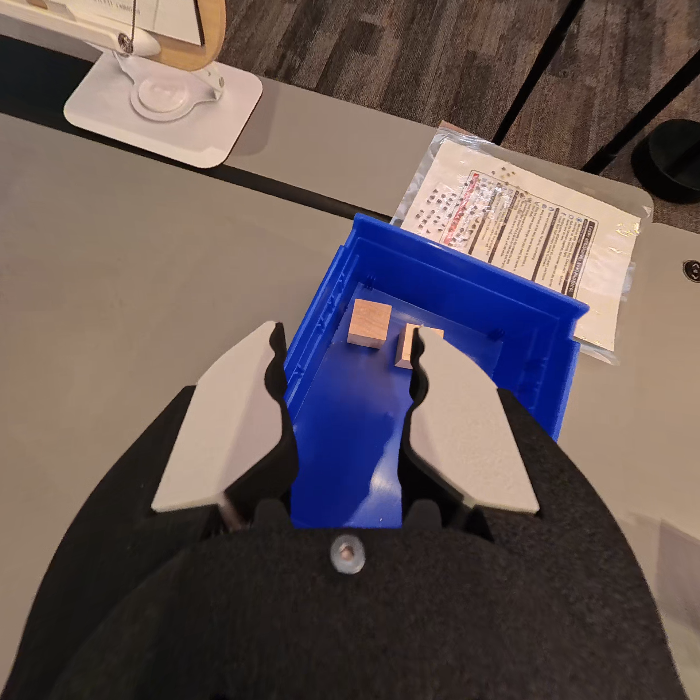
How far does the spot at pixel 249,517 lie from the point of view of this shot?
Maybe 0.067 metres.
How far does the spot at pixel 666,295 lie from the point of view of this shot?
Maybe 0.398 metres.
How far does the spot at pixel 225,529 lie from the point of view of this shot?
Maybe 0.063 metres.
